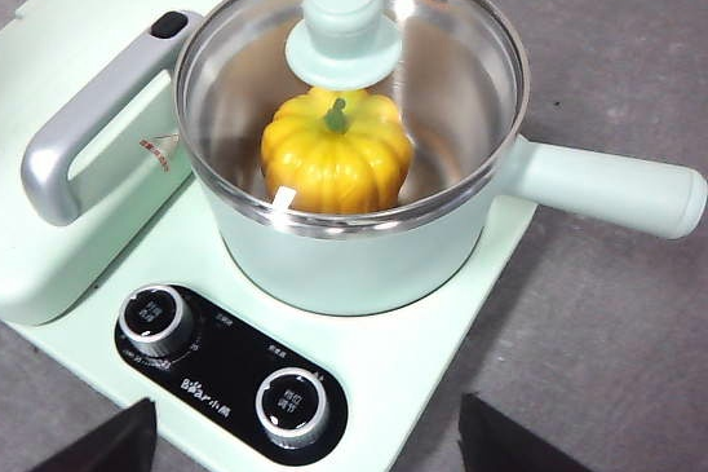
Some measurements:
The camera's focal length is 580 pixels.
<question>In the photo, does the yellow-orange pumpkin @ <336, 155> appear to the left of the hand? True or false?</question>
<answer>false</answer>
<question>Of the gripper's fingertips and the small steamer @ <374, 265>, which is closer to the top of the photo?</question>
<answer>the small steamer @ <374, 265></answer>
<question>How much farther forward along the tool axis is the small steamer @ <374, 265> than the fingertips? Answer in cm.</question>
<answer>13.5 cm</answer>
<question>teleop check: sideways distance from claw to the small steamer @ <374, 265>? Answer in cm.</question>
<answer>3.0 cm to the right</answer>
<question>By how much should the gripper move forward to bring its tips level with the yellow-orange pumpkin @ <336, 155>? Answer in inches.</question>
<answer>7.5 in</answer>
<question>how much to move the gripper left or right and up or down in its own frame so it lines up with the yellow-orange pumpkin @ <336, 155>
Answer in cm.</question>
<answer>1.5 cm to the right and 2.3 cm up</answer>
